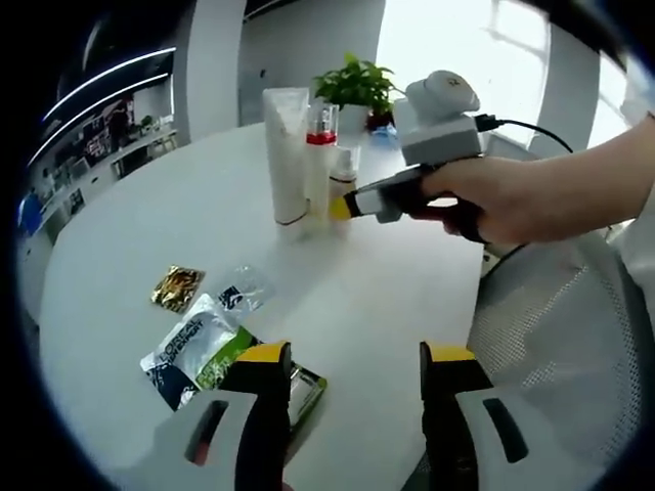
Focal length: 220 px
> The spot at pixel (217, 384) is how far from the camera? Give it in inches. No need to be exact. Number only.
5
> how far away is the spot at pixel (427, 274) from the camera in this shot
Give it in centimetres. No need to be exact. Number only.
26
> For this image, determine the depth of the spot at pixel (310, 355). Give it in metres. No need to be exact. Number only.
0.17
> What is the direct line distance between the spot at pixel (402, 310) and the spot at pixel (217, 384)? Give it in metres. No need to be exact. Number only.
0.19
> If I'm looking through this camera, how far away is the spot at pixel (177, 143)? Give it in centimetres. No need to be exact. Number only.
189
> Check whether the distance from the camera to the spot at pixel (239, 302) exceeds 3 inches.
yep
